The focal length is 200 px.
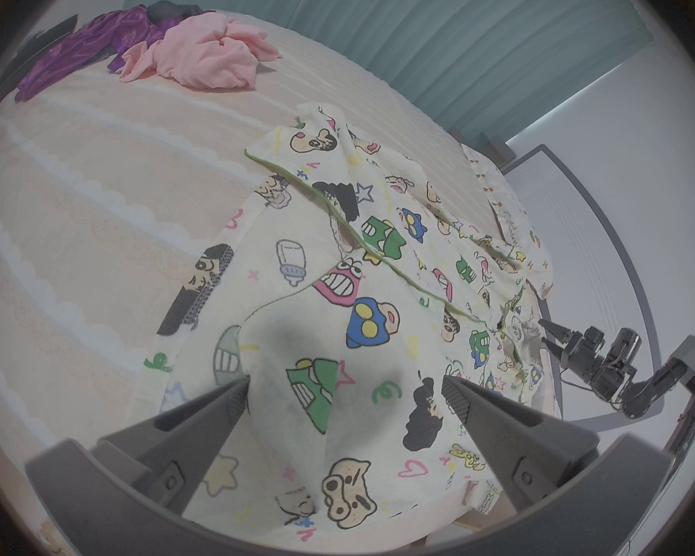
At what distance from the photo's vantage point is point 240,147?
0.501ft

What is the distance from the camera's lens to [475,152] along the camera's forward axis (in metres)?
0.78

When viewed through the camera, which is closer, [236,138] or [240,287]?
[240,287]

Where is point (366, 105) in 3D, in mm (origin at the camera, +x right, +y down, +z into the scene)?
(45, -405, 382)

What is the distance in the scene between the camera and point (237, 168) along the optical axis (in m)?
0.14

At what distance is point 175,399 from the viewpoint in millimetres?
71

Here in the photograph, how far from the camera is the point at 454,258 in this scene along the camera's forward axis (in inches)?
10.49

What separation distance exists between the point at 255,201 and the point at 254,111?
5.90 inches

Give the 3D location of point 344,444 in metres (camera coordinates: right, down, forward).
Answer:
(-0.002, 0.102, 0.100)

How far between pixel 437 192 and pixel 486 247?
5.65 inches

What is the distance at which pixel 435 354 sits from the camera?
169 millimetres

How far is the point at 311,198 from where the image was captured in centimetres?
16.3

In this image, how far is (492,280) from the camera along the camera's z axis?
1.028ft

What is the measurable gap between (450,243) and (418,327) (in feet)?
0.54

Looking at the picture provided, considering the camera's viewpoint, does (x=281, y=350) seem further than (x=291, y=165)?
No

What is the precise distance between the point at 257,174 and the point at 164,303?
0.404ft

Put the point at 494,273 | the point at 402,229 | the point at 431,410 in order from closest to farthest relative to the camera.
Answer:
the point at 431,410
the point at 402,229
the point at 494,273

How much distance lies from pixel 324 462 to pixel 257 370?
0.07 meters

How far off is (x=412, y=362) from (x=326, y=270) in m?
0.10

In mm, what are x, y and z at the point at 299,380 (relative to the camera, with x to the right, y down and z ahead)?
(-28, 59, 107)

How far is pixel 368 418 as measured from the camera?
4.52 inches

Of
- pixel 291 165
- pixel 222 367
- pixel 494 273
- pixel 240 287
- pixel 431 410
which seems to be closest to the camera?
pixel 222 367
